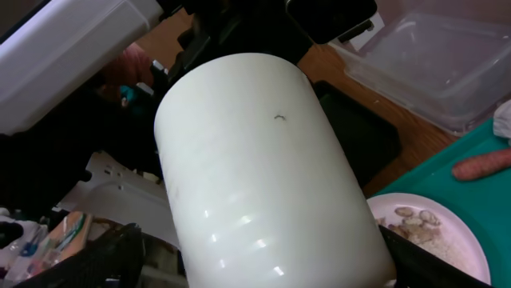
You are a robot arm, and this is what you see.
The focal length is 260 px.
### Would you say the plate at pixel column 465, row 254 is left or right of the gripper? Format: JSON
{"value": "right"}

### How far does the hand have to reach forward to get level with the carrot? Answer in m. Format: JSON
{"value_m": 0.212}

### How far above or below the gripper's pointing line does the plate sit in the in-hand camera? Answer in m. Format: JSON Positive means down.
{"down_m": 0.170}

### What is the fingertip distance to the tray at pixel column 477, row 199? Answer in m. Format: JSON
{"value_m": 0.370}

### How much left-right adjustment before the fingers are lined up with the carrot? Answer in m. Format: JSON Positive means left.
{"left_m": -0.284}

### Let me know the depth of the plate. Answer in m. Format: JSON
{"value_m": 0.298}

